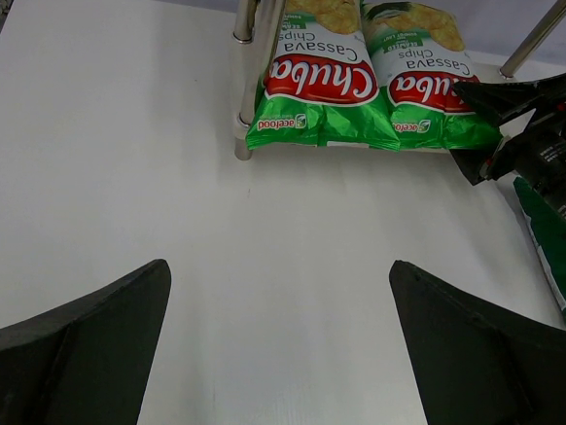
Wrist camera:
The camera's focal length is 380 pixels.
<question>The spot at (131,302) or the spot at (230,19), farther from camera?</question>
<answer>The spot at (230,19)</answer>
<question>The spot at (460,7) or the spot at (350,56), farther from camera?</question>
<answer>The spot at (460,7)</answer>
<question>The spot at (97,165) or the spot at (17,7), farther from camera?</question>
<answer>The spot at (17,7)</answer>
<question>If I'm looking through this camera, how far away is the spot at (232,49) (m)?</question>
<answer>0.538 meters</answer>
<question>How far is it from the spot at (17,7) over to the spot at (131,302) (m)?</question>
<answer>0.665 meters</answer>
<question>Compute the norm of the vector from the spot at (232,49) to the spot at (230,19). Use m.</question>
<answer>0.173 meters</answer>
